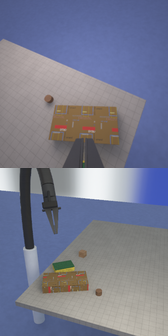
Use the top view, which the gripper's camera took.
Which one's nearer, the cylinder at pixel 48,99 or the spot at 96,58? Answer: The cylinder at pixel 48,99 sits closer.
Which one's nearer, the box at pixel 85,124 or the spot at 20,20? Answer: The box at pixel 85,124 sits closer.
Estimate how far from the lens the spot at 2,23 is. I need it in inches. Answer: Roughly 80.5 inches.
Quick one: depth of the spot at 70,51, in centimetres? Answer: Somewhere near 146.1 centimetres.
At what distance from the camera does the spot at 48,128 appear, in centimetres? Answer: 38.4 centimetres, roughly.
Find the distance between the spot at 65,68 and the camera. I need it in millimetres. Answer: The spot at 65,68 sits about 501 millimetres away.
